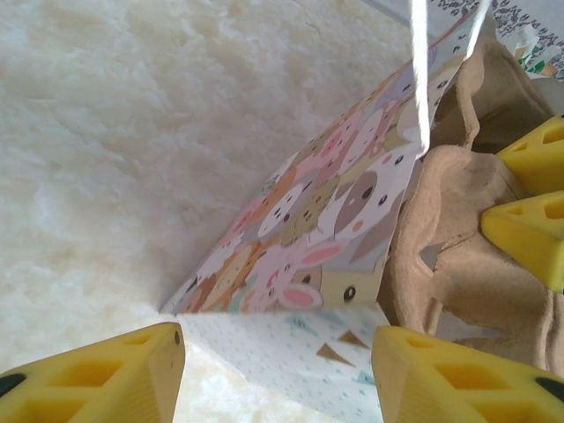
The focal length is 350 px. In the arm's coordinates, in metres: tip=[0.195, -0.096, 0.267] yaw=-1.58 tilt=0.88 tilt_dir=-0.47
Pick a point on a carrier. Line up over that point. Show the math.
Carrier: pixel (444, 247)
Going straight down, the gripper lands at: (144, 328)
Offset right in the image ≈ 0.104 m
Offset up in the image ≈ 0.040 m
Image right, in the arm's axes = (cos(yaw), sin(yaw)) = (cos(-1.58), sin(-1.58)) = (-0.009, -1.000)
Image up, in the arm's axes = (-sin(yaw), cos(yaw)) = (1.000, -0.009)
Move = offset right · image right + offset up · image up = 0.104 · (-0.009, -1.000) + 0.040 · (1.000, -0.009) = (0.039, -0.104) m
Goal = tip + move = (0.195, -0.096) + (0.039, -0.104) = (0.234, -0.200) m
Length of the move = √(0.039² + (-0.104)²) = 0.111 m
Lined up before moving (within 0.02 m)? 0.111 ≥ 0.02, so no
